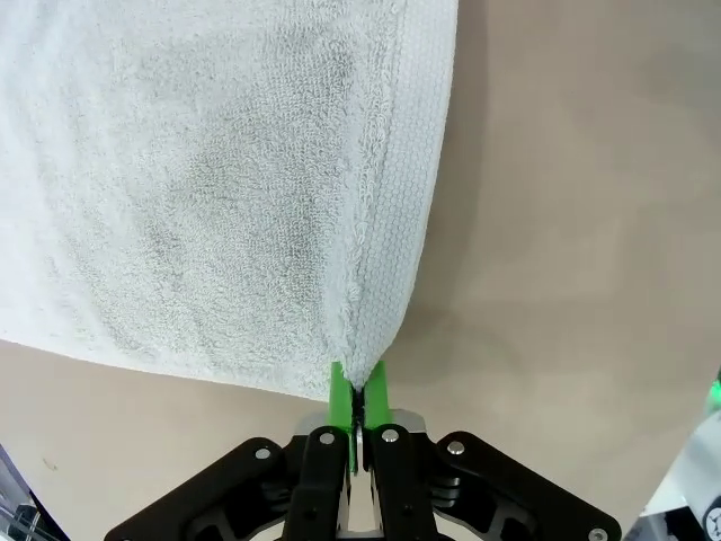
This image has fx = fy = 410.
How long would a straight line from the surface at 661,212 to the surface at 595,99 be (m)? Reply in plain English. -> Best guess: 0.054 m.
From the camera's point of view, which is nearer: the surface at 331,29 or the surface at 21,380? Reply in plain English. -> The surface at 331,29 is the nearer one.
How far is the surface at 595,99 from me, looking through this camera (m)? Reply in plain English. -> The depth is 0.122 m.
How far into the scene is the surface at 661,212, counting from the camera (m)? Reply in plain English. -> Roughly 0.133 m from the viewpoint.
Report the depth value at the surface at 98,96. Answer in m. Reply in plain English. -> Somewhere near 0.135 m.
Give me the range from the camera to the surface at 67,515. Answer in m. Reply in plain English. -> 0.321 m.
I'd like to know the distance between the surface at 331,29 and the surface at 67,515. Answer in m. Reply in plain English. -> I get 0.519 m.
